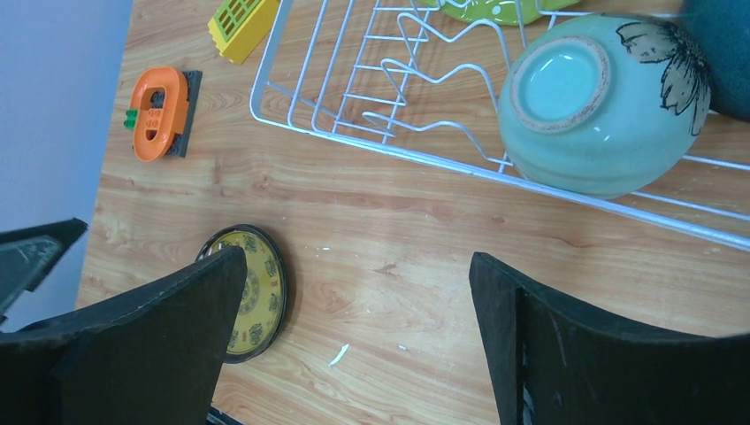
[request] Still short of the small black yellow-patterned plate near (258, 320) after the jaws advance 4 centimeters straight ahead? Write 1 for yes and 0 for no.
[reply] 1
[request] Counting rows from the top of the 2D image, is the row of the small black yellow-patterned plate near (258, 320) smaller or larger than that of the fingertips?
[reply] larger
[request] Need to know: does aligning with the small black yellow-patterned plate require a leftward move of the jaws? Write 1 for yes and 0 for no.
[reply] 1
